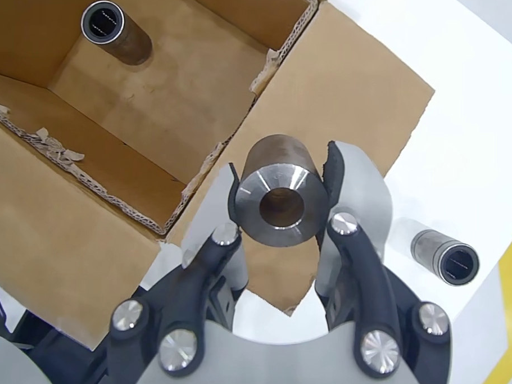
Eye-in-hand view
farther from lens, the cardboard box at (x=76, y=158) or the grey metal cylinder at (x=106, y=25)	the grey metal cylinder
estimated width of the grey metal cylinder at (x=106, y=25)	4.8 cm
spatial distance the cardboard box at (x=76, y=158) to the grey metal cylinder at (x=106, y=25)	18.7 cm
